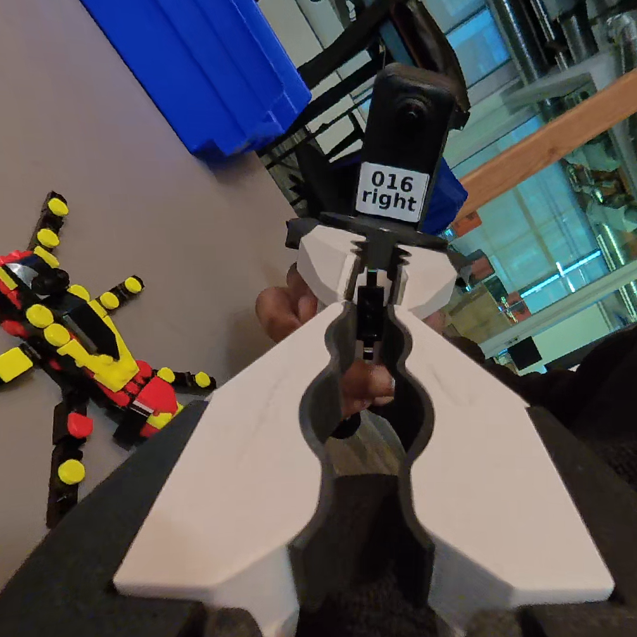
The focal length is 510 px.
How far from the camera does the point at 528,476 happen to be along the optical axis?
0.075m

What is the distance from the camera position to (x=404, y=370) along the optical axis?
0.334 ft

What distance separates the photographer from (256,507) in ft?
0.243

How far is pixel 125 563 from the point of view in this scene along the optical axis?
6.8 cm

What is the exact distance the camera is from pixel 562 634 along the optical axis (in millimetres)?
54

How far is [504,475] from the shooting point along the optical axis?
0.075 m

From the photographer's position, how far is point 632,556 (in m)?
0.061

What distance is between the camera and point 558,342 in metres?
4.620

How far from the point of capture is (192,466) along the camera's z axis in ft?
0.270
